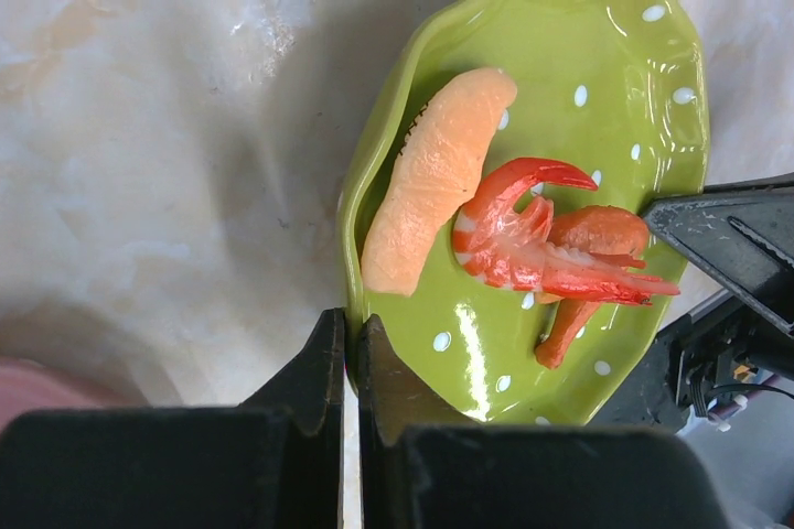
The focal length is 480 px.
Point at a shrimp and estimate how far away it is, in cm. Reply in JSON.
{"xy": [506, 254], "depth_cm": 15.5}
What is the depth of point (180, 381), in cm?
17.3
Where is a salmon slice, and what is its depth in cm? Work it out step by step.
Pixel: (438, 162)
Opposite edges: (386, 292), (480, 69)
Size in pixels = √((480 - 386)² + (292 - 69)²) = 242 px
Real size ≈ 6.9 cm
Distance = focal length × real size / size in pixels = 480 × 6.9 / 242 = 13.7 cm
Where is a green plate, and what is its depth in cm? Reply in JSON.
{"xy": [604, 54], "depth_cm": 17.8}
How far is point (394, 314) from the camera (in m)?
0.159
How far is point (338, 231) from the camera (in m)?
0.127
